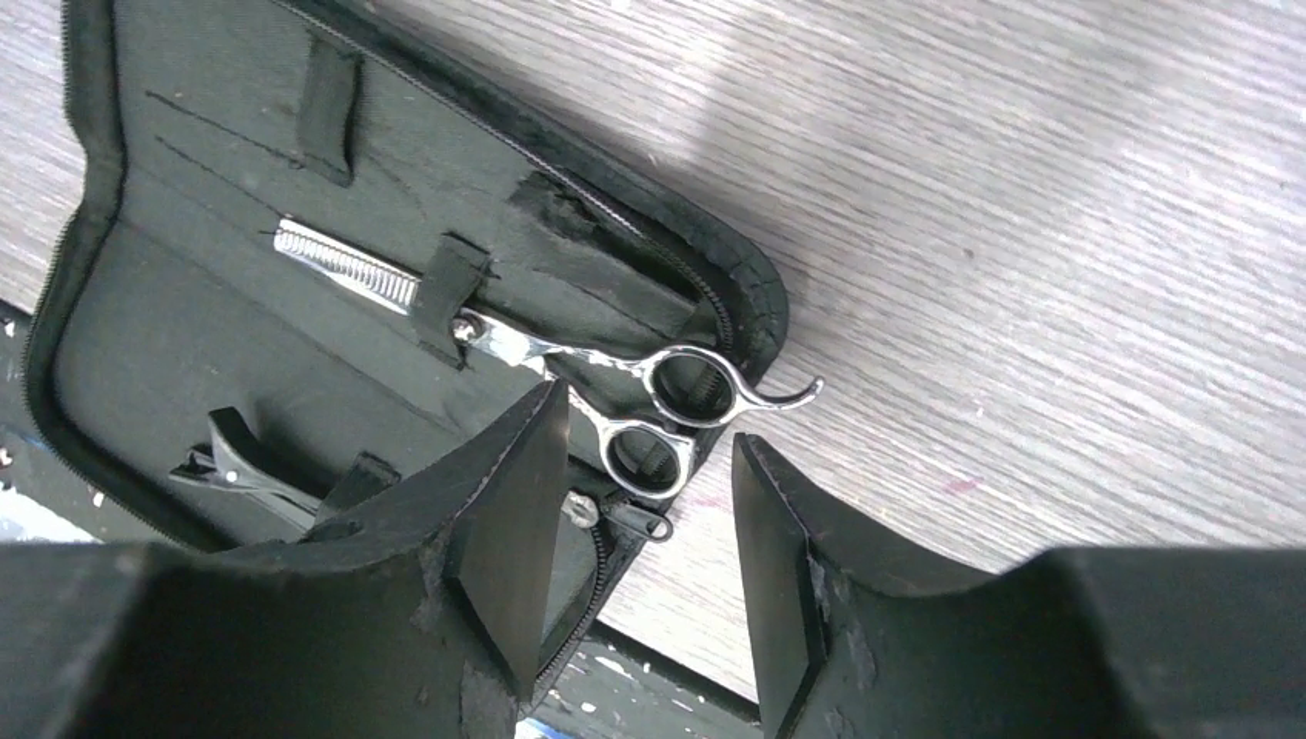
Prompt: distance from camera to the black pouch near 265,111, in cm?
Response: 19.2cm from the camera.

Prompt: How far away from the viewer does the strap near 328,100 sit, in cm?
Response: Roughly 17.8cm.

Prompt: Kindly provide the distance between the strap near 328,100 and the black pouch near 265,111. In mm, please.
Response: The distance is about 29mm.

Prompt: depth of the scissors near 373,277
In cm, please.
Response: It's about 20.1cm away.

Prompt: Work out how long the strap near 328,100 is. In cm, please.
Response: About 3.6cm, I think.

